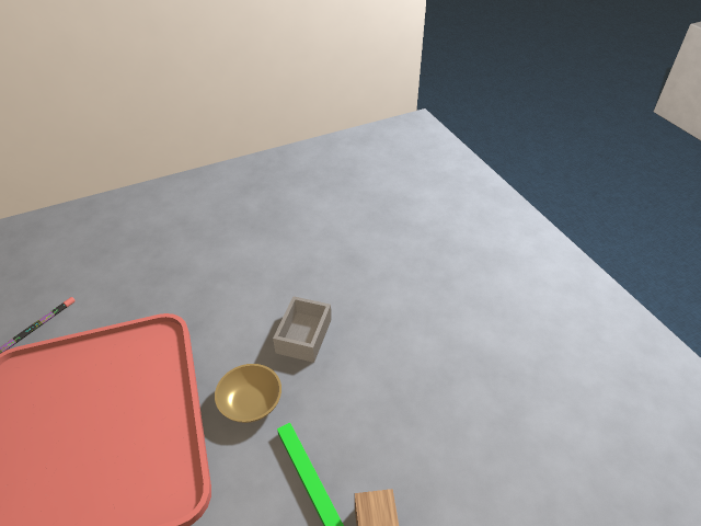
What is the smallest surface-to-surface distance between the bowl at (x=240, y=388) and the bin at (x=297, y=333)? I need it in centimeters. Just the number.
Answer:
4
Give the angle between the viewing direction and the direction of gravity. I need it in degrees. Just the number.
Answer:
45
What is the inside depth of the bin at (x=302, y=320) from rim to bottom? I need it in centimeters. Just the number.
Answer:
3
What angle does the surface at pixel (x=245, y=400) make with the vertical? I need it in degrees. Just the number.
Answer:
90
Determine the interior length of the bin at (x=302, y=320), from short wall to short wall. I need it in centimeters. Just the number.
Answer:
7
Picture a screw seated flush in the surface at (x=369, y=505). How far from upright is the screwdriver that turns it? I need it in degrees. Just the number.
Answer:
0
